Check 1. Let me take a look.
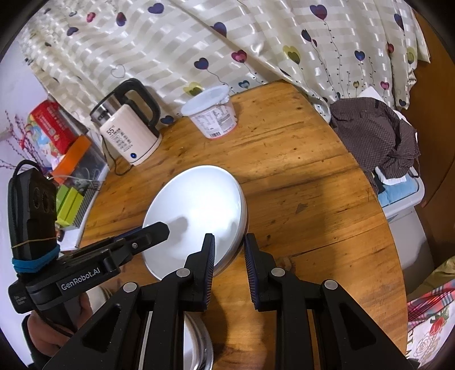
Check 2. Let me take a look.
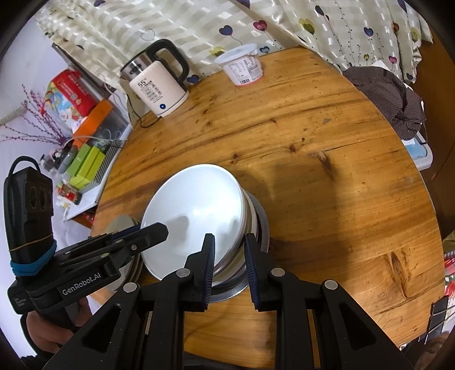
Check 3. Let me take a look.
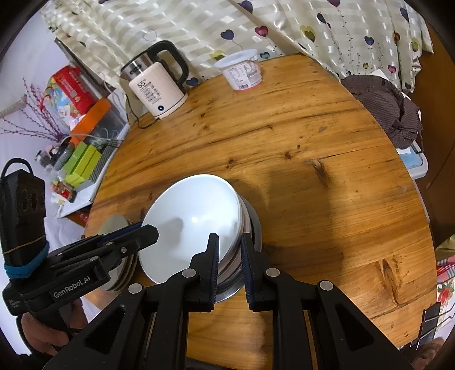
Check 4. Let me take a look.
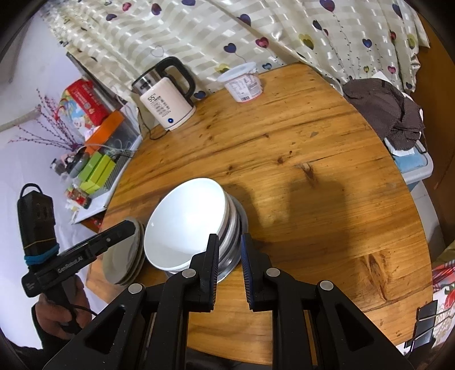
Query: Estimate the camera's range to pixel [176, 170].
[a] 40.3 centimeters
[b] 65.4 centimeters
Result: [a] 40.3 centimeters
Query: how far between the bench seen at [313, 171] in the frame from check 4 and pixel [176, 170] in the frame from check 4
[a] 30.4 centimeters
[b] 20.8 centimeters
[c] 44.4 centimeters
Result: [a] 30.4 centimeters
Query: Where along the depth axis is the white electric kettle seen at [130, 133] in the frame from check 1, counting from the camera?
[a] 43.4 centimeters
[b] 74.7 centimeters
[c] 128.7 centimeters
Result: [a] 43.4 centimeters
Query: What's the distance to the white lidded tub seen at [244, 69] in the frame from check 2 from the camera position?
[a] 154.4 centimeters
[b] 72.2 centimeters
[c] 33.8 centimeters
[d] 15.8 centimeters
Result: [c] 33.8 centimeters
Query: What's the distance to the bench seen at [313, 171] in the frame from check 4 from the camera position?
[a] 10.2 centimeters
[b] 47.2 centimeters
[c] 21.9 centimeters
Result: [c] 21.9 centimeters
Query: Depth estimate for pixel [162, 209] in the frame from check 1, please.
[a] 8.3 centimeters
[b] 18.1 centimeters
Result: [b] 18.1 centimeters
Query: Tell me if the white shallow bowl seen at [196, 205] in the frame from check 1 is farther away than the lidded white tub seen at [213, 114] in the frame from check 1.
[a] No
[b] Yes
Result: [a] No
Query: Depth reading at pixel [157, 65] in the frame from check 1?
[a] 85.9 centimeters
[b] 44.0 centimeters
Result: [b] 44.0 centimeters
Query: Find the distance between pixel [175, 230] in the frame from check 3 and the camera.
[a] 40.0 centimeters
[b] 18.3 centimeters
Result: [b] 18.3 centimeters
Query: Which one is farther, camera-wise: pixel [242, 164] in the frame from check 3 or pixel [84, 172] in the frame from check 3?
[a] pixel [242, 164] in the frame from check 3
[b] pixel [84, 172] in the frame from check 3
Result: [b] pixel [84, 172] in the frame from check 3
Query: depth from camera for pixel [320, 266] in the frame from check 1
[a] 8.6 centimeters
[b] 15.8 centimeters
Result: [b] 15.8 centimeters
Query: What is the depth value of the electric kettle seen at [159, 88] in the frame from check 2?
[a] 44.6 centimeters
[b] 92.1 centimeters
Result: [a] 44.6 centimeters
